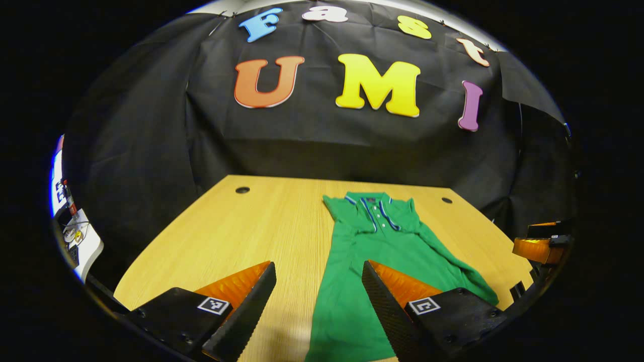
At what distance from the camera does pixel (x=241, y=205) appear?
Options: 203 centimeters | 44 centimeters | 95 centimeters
44 centimeters
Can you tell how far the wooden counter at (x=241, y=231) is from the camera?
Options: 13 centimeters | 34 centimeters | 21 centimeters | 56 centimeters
34 centimeters
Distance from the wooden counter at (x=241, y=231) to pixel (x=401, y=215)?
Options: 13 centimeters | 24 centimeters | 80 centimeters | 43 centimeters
43 centimeters
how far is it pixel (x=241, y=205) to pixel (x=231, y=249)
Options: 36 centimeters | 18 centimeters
18 centimeters
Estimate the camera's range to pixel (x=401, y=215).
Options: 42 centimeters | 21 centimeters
42 centimeters
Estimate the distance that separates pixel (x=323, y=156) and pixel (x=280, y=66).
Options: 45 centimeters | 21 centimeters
45 centimeters
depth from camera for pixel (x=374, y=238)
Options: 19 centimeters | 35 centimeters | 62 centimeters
35 centimeters
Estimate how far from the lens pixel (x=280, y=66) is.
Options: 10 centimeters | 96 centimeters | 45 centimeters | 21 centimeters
45 centimeters
